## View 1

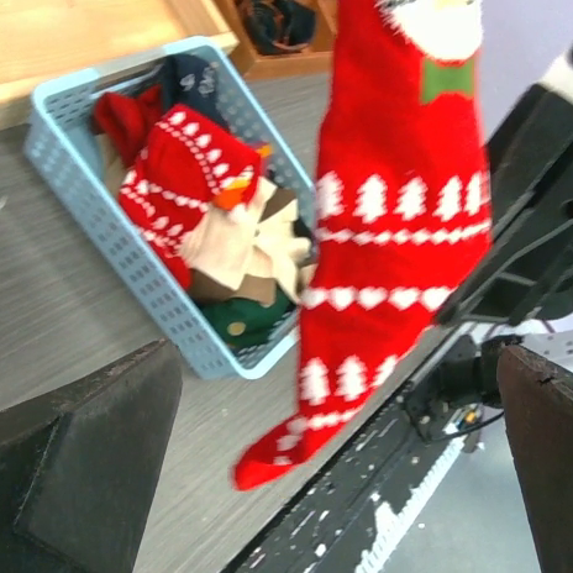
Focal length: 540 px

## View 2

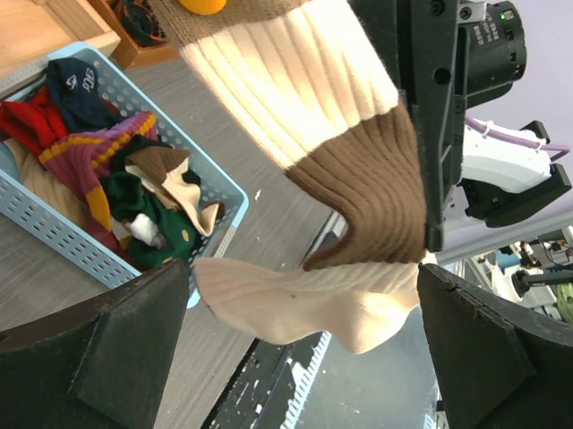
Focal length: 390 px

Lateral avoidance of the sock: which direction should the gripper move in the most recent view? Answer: Right.
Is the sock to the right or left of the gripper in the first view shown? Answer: Right.
